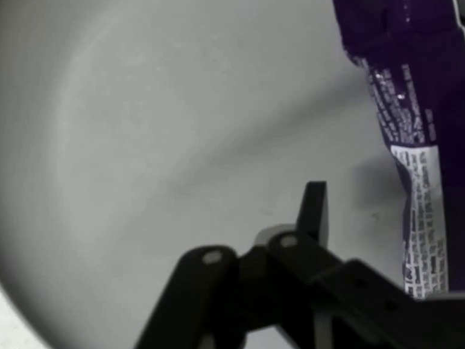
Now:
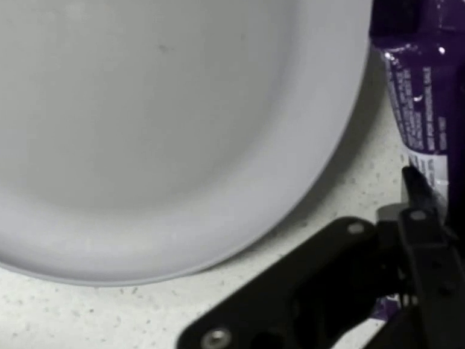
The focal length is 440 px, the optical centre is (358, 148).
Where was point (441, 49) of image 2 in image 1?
moved
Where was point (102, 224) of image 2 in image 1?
out of view
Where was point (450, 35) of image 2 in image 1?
moved
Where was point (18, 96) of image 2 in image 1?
hidden
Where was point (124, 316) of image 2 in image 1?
out of view
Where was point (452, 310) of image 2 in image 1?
on the gripper
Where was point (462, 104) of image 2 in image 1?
moved
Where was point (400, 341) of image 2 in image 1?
on the gripper
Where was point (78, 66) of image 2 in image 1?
hidden
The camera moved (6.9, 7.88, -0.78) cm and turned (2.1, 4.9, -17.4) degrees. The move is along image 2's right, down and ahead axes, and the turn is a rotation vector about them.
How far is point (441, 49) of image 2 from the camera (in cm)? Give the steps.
Same point in image 1: it moved, so can't triangulate
Depth by eye ~ 11.5 cm
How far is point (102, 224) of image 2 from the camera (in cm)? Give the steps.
Same point in image 1: out of view, so can't triangulate
Depth by eye ~ 21.8 cm
